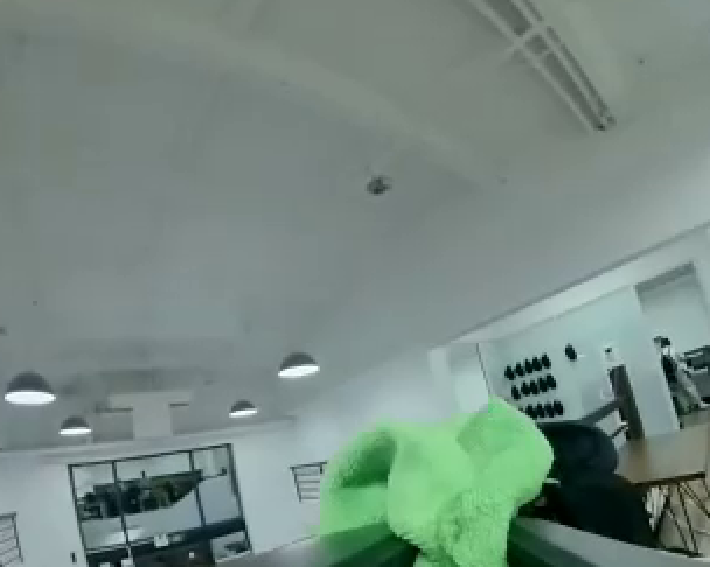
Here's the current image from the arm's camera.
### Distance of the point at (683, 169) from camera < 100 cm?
no

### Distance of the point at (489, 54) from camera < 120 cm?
no

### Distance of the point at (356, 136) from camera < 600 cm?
yes

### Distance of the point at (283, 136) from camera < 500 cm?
yes

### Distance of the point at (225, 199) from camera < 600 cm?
yes

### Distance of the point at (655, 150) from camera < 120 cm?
no

